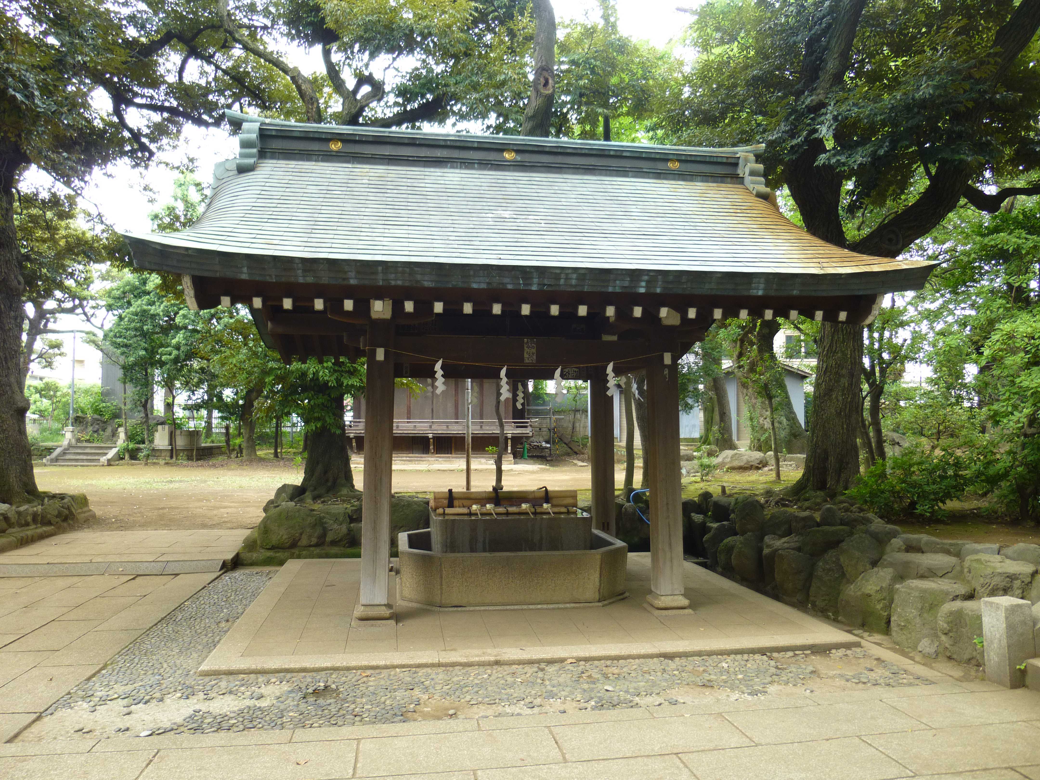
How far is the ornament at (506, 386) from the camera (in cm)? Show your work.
Edges: (506, 365), (504, 399)
Actual size ≈ 27.9 cm
Apparent size = sqrt((506 - 504)^2 + (399 - 365)^2) = 34 px
Focal length ≈ 750 px
Distance = focal length * actual size / apparent size = 750 * 27.9 / 34 = 615.4 cm
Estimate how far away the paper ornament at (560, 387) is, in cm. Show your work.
Edges: (559, 366), (560, 402)
Actual size ≈ 27.0 cm
Apparent size = sqrt((560 - 559)^2 + (402 - 366)^2) = 36 px
Distance = focal length * actual size / apparent size = 750 * 27.0 / 36 = 562.5 cm
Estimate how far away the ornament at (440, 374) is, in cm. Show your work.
Edges: (437, 361), (441, 394)
Actual size ≈ 24.6 cm
Apparent size = sqrt((441 - 437)^2 + (394 - 361)^2) = 33 px
Distance = focal length * actual size / apparent size = 750 * 24.6 / 33 = 559.1 cm
